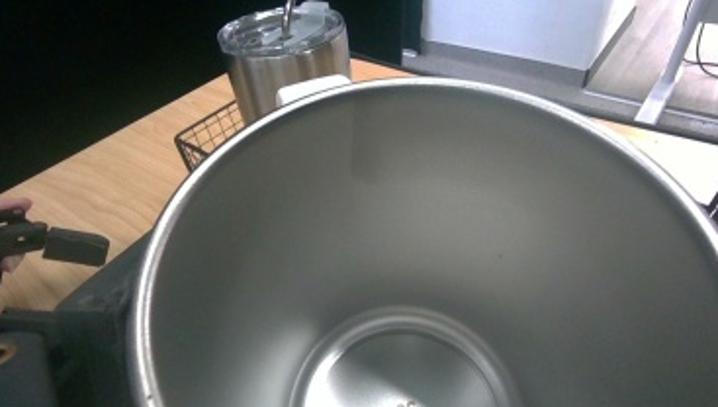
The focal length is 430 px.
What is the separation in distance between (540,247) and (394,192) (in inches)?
1.40

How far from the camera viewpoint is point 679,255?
0.069 m

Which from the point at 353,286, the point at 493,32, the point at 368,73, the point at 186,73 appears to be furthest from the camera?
the point at 493,32

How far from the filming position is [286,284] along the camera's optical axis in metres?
0.099

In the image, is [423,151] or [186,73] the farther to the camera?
[186,73]

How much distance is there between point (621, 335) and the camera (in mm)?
80

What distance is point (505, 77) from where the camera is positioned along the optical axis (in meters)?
1.836

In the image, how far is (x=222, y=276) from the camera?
0.083 meters

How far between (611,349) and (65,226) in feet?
1.566

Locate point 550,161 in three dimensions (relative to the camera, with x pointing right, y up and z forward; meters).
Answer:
(0.040, 0.009, 0.087)

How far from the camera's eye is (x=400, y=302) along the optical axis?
0.119 metres

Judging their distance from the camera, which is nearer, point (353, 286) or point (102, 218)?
point (353, 286)

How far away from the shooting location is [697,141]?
0.416 m

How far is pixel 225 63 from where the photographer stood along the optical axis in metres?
0.283

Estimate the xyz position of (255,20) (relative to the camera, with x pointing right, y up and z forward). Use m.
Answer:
(-0.072, 0.127, 0.296)

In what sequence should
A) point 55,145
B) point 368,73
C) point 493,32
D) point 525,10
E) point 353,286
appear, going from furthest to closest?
point 493,32 > point 525,10 > point 55,145 > point 368,73 > point 353,286

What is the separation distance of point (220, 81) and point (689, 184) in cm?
58.7

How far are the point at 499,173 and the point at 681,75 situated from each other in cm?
218.8

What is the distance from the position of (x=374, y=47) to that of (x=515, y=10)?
63.3 cm

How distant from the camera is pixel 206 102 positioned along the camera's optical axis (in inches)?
22.90

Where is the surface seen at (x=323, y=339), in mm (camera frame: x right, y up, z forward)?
(-9, -36, 112)

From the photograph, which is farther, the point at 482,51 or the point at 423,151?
the point at 482,51

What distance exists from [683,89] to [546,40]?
1.941 ft
